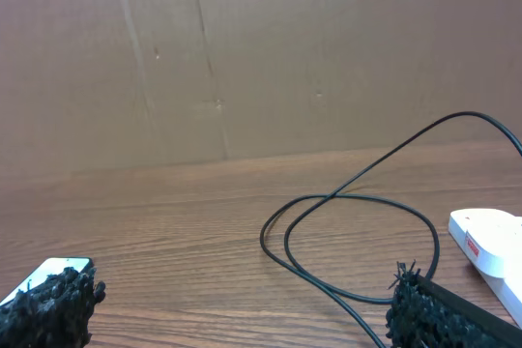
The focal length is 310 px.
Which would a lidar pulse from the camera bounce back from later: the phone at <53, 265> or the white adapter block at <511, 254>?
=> the phone
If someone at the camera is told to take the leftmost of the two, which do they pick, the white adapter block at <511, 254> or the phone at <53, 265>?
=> the phone
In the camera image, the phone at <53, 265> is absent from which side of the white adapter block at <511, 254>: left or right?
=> right
